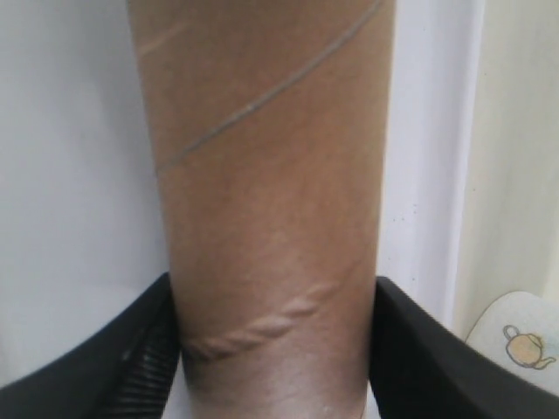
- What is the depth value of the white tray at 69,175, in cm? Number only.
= 11
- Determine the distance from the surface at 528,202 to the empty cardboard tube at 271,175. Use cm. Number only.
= 22
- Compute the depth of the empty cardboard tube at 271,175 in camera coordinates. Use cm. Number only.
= 7
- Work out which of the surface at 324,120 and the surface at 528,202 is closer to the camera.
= surface at 324,120
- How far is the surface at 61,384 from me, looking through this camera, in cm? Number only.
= 7
